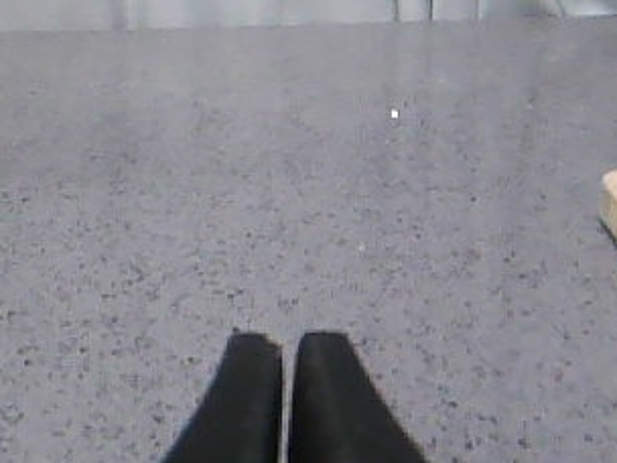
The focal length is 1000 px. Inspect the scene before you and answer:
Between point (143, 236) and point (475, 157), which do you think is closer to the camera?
point (143, 236)

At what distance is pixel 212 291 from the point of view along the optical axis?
355mm

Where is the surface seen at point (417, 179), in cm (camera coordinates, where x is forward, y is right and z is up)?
(44.0, 4.8, 2.3)

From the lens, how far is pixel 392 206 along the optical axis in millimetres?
416

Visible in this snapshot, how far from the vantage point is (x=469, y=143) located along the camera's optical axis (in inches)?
18.87

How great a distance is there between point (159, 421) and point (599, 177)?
237 millimetres

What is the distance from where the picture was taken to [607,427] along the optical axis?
282 millimetres

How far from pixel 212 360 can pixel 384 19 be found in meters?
0.443

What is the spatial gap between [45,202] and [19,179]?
0.030m

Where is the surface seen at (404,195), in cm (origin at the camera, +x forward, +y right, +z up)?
(42.5, 4.1, 1.5)

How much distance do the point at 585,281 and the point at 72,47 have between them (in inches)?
16.62

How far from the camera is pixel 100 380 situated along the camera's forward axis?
1.007 feet

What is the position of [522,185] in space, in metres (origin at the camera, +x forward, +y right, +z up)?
(0.432, 0.092, 0.020)

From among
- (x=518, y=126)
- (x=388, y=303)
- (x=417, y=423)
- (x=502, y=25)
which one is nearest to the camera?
(x=417, y=423)

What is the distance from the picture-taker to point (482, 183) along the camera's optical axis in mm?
436

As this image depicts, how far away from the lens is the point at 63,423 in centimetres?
28.9

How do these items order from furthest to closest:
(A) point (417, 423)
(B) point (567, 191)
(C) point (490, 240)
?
1. (B) point (567, 191)
2. (C) point (490, 240)
3. (A) point (417, 423)

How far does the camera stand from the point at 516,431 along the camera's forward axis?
281 mm

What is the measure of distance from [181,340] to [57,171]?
0.542ft

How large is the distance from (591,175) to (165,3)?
37.5cm

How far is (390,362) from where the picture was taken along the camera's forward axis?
312 mm

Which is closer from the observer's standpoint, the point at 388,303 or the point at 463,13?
the point at 388,303

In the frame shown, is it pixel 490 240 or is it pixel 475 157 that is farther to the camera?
pixel 475 157
